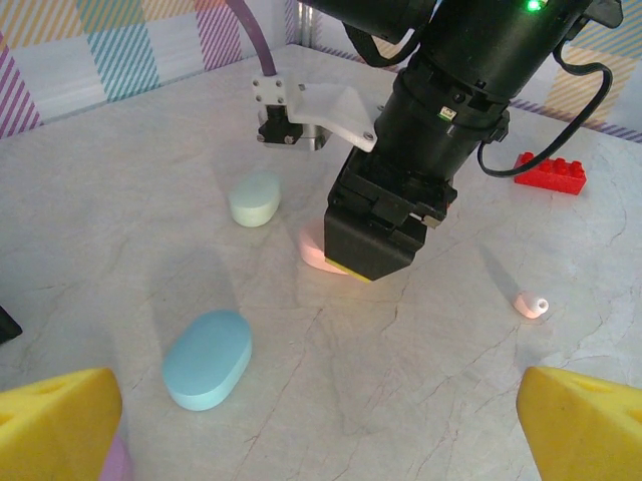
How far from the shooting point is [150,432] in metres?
0.214

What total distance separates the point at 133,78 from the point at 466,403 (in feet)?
1.908

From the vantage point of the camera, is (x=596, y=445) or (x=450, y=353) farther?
(x=450, y=353)

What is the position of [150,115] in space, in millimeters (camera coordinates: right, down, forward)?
(-210, -161, 500)

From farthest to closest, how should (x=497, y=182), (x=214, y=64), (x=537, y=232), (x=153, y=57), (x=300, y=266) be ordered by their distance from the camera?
(x=214, y=64) > (x=153, y=57) > (x=497, y=182) > (x=537, y=232) > (x=300, y=266)

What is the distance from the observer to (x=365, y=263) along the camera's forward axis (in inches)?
9.83

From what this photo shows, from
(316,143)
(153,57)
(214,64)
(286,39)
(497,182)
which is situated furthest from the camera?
(286,39)

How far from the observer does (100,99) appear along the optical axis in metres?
0.535

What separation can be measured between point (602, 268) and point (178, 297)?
0.344 m

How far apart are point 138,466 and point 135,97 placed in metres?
0.490

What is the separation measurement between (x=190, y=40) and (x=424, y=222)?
1.824 feet

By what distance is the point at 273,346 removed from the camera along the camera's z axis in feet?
0.849

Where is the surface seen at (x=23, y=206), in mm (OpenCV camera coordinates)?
(-265, -32, 353)

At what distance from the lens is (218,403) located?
0.221 meters

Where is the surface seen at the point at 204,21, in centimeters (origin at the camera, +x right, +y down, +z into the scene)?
(-17.5, -34.7, 61.4)

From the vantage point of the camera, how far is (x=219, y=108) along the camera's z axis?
52.4 centimetres

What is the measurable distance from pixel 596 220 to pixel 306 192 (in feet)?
0.924

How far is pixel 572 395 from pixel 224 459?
185 millimetres

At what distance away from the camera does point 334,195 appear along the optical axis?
229 millimetres

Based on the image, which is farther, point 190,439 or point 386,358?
point 386,358

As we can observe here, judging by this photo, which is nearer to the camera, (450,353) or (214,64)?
(450,353)

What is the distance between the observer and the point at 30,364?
0.240 metres

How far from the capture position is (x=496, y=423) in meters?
0.227
